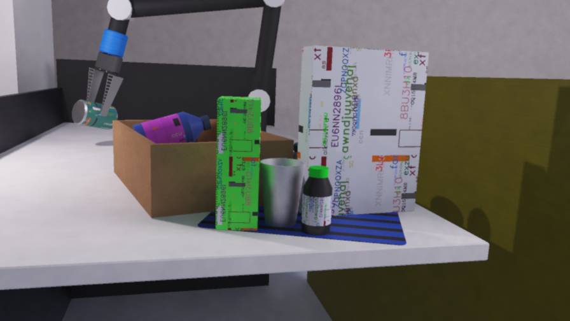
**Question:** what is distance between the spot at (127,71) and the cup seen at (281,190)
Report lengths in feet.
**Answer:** 5.1 feet

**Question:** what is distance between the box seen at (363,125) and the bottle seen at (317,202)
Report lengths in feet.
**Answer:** 0.6 feet

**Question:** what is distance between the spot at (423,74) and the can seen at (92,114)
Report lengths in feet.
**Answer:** 3.2 feet

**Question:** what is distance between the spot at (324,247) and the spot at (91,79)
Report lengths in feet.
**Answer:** 3.5 feet

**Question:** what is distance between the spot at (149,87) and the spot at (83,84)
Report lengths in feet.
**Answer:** 0.9 feet

